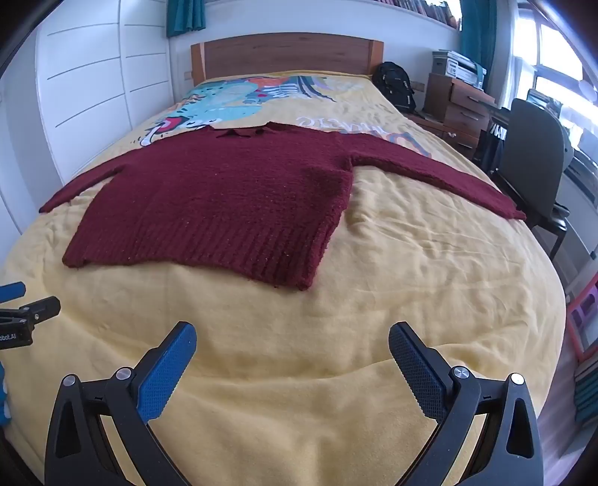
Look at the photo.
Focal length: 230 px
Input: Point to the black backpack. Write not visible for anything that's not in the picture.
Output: x=396, y=86
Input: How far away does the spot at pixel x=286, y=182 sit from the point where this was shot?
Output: 34.0 cm
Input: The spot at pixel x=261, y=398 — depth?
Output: 16.3 cm
